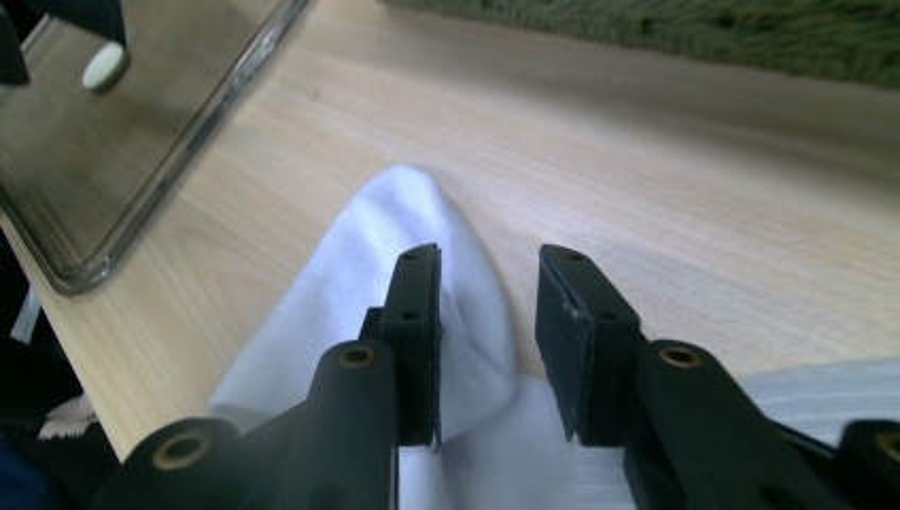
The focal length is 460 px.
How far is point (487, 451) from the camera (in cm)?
10.8
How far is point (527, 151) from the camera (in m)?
0.134
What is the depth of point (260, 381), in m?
0.130
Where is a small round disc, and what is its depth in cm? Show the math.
Pixel: (107, 64)
Endpoints: (89, 88), (121, 48)
Span in the image = sqrt((121 - 89)^2 + (88 - 48)^2) = 51 px
Actual span: about 3.2 cm
Distance = focal length * actual span / span in the image = 460 * 3.2 / 51 = 28.9 cm
